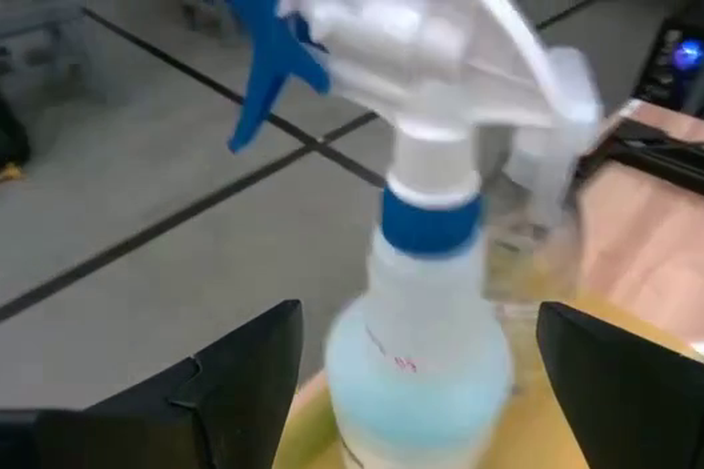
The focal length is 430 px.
Q: Give me the fingertip distance to the blue-white spray bottle at column 442, row 61. No need to be exact.
A: 68 millimetres
